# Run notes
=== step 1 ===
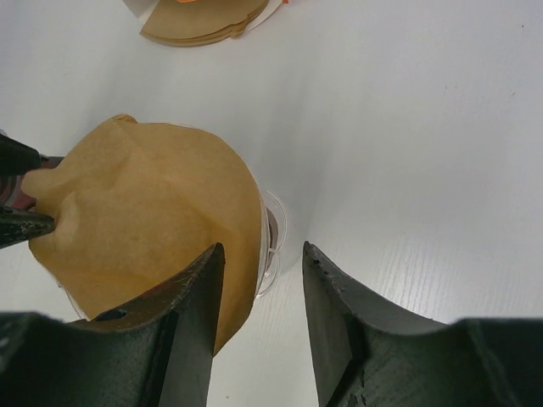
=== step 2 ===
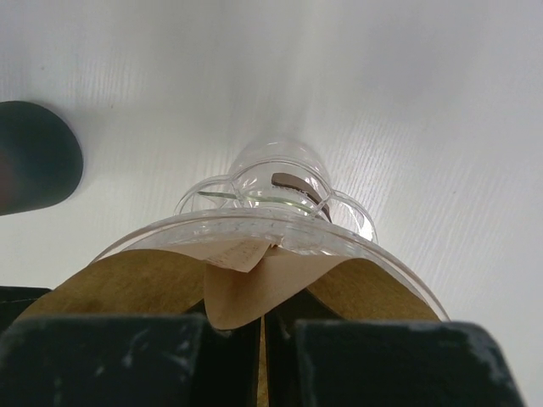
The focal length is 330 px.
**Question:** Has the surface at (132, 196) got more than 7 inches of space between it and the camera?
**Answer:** yes

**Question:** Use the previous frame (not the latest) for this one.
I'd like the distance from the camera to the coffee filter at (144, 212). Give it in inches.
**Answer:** Estimated at 6.2 inches.

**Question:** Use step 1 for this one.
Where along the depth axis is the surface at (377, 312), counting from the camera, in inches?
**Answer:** It's about 3.0 inches away.

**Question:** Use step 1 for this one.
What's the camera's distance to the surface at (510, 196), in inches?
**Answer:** I'd say 12.0 inches.

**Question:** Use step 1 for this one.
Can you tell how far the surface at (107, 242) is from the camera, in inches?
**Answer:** 6.3 inches from the camera.

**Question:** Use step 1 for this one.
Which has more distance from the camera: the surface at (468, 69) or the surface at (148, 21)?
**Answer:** The surface at (148, 21) sits farther back.

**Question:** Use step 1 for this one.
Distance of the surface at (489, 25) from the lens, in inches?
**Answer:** I'd estimate 12.6 inches.

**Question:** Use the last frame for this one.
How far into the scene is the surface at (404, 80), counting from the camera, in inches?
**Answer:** Maybe 9.8 inches.

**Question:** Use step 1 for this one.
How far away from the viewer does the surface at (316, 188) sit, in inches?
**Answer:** I'd say 13.5 inches.

